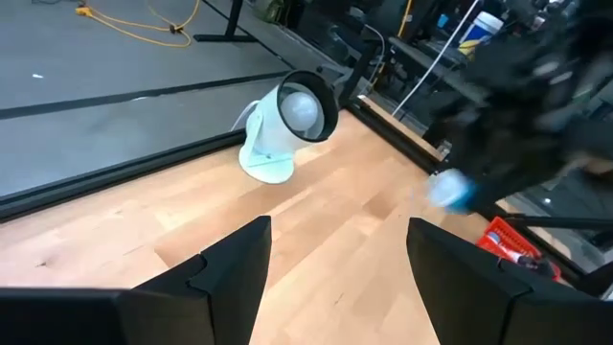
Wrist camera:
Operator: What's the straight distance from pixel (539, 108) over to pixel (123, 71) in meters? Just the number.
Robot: 2.384
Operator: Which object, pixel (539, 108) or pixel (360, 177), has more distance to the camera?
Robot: pixel (360, 177)
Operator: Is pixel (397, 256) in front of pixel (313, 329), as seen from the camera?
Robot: no
